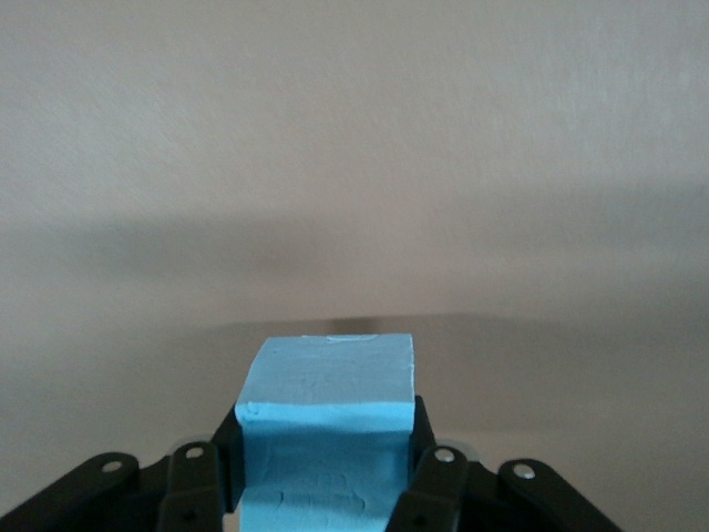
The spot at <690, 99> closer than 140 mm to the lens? no
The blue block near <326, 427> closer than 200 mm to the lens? yes
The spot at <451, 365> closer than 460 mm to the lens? yes
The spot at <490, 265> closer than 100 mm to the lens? no
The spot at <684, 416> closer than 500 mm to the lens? yes
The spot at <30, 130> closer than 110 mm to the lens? no
